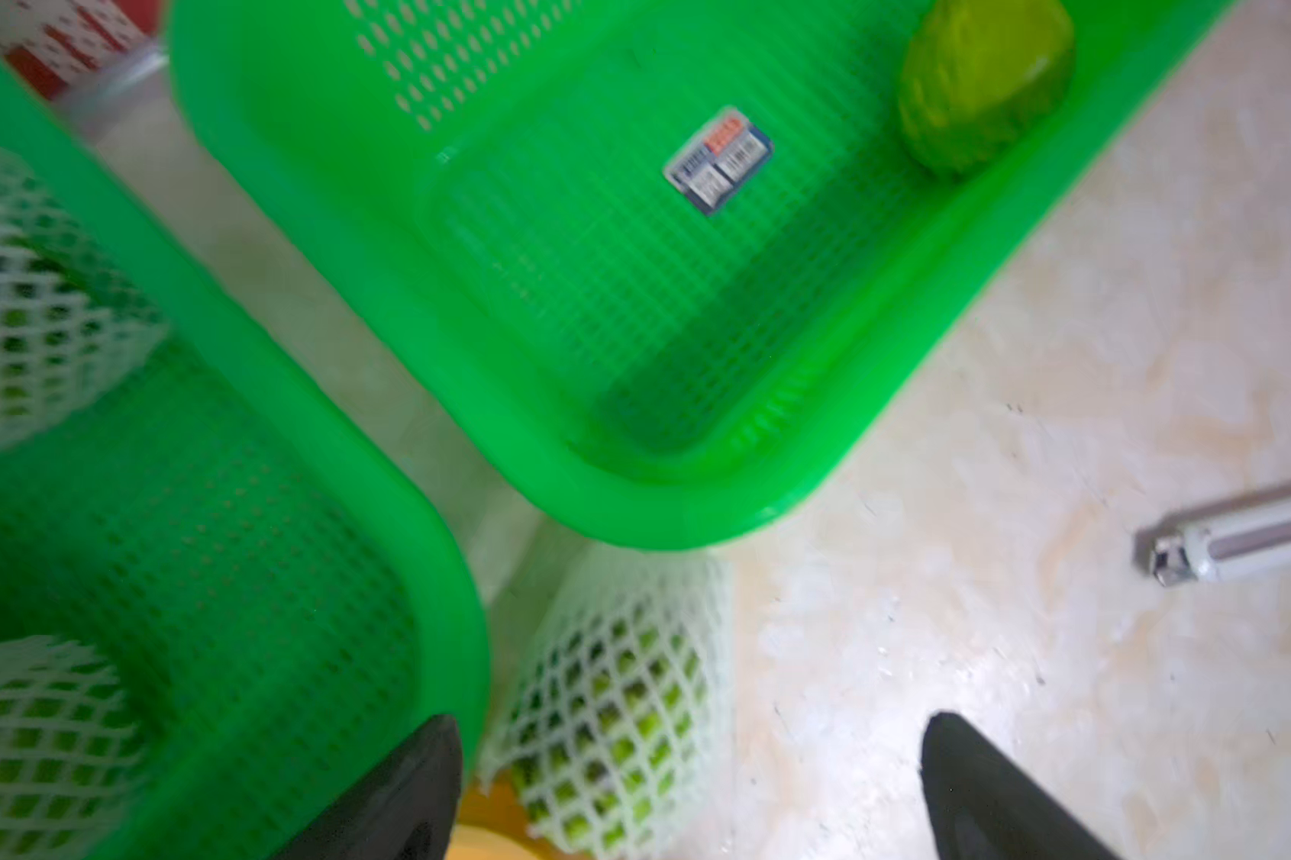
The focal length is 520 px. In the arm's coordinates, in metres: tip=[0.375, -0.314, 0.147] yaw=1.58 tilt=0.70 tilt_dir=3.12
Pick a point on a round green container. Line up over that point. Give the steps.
Round green container: pixel (201, 529)
Spot straight below the gripper: (680, 648)
Error right in the image ≈ -0.211 m
Error up in the image ≈ 0.048 m
Image right, in the arm's axes = (cos(yaw), sin(yaw)) = (cos(1.58), sin(1.58)) = (-0.009, 1.000)
Image up, in the arm's axes = (-sin(yaw), cos(yaw)) = (-1.000, -0.009)
Move = error right × image right + error up × image up = -0.211 × (-0.009, 1.000) + 0.048 × (-1.000, -0.009) = (-0.046, -0.211) m
Goal = tip + move = (0.375, -0.314) + (-0.046, -0.211) = (0.329, -0.525) m
Distance to move = √((-0.046)² + (-0.211)²) = 0.216 m
Already lined up (within 0.02 m)? 0.216 ≥ 0.02, so no
